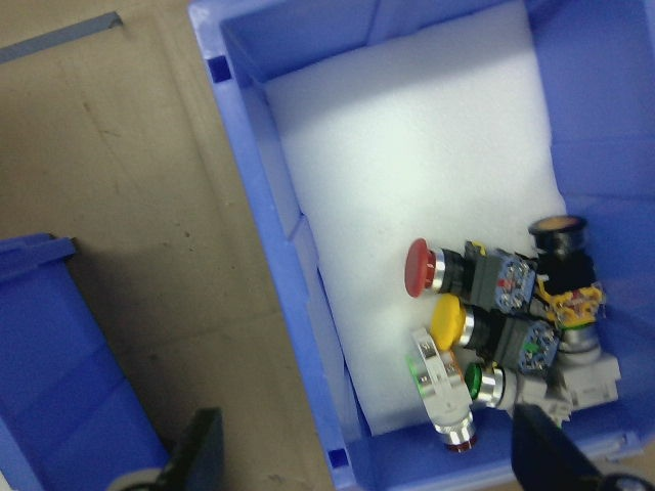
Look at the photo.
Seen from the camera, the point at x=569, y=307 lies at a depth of 28.3 cm.
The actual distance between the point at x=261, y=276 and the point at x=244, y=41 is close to 17.1 cm.
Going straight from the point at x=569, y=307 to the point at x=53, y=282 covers 32.0 cm.
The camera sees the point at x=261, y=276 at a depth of 34.2 cm.
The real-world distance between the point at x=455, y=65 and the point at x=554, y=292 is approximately 15.0 cm.
